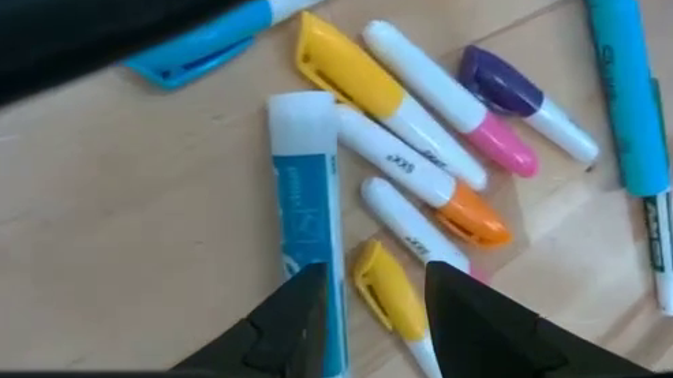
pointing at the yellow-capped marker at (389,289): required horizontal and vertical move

Right by 0.6 centimeters, then down by 2.0 centimeters

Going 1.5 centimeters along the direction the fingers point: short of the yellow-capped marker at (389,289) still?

Yes

